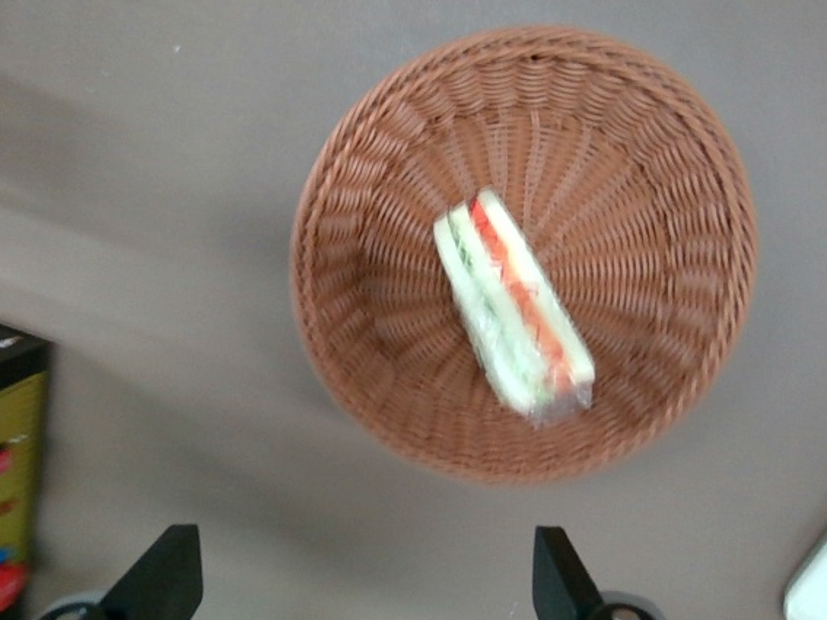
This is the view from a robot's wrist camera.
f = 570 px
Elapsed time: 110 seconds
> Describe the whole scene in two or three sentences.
A round, reddish-brown woven basket sits on a plain grey surface with a wrapped sandwich inside it. Two black gripper fingers show at the bottom edge. A yellow and black object is partly visible at the left, and the corner of something pale pokes in at the lower right.
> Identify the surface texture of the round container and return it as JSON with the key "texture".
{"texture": "woven"}
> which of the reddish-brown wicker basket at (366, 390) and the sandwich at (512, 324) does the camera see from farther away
the reddish-brown wicker basket
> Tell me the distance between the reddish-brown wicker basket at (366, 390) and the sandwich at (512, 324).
0.133 m
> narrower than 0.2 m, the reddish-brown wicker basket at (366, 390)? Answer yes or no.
no
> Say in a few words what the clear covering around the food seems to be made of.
Thin transparent plastic
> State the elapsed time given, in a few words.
110 seconds
